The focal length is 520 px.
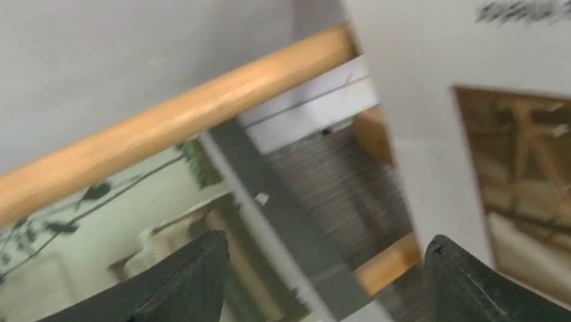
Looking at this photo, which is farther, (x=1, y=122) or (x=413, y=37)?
(x=1, y=122)

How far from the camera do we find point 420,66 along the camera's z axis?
16.5cm

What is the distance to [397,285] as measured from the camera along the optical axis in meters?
0.294

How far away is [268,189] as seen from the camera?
0.829 ft

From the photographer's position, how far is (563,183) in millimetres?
137

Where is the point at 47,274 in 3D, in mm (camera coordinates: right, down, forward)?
(-101, 49, 228)

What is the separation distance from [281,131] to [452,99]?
17.5cm

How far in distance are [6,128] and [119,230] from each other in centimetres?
6.2

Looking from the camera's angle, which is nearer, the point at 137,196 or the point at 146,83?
the point at 146,83

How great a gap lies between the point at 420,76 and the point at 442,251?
6.7 cm

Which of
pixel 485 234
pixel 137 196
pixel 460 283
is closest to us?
pixel 460 283

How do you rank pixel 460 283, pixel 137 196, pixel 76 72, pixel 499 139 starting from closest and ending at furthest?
pixel 460 283, pixel 499 139, pixel 76 72, pixel 137 196

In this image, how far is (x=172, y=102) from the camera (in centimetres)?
18.1

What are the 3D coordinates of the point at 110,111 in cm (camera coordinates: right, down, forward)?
(-7.7, -2.2, 24.0)

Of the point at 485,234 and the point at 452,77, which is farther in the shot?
the point at 485,234

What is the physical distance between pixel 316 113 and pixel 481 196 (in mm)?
174

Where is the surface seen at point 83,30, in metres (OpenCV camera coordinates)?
(-0.069, -0.045, 0.186)

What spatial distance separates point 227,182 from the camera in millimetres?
257

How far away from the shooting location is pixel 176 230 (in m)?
0.240

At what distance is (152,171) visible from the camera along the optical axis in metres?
0.263

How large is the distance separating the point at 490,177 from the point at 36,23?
0.503ft

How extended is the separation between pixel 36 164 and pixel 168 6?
0.240 feet

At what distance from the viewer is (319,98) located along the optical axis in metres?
0.333
